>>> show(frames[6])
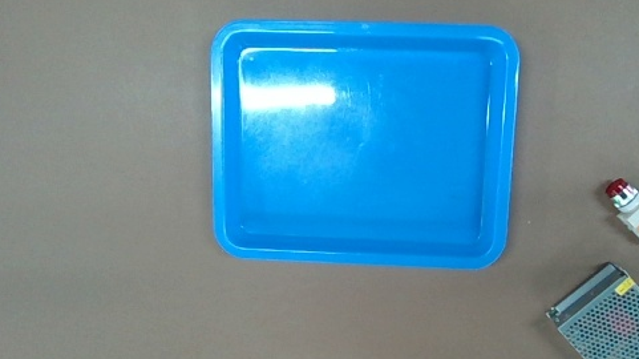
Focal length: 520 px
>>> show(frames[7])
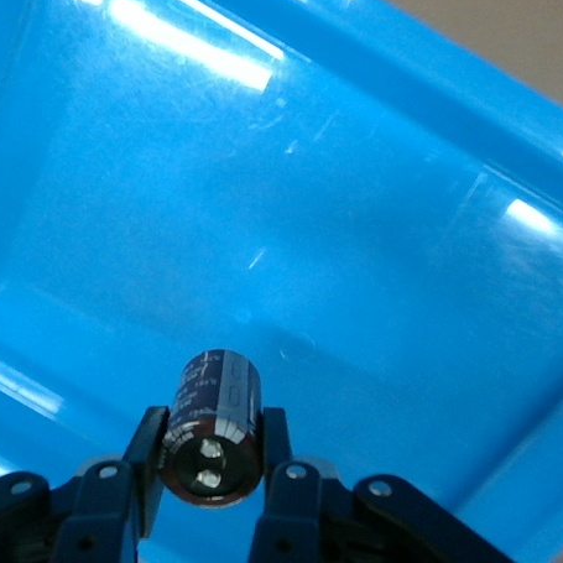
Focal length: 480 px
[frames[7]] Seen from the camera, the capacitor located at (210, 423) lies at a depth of 5.2 in.
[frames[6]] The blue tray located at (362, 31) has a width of 13.2 in.
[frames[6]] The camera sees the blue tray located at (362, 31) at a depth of 21.5 in.
